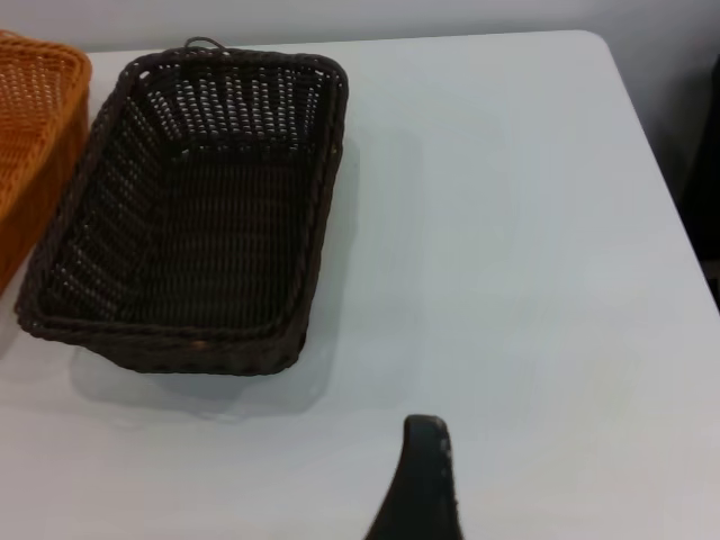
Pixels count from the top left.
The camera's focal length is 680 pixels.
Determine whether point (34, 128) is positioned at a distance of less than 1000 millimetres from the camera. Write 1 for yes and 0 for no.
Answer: 1
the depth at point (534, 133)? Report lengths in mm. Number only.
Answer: 635
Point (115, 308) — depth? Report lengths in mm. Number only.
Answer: 528
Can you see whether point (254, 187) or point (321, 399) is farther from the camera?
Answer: point (254, 187)
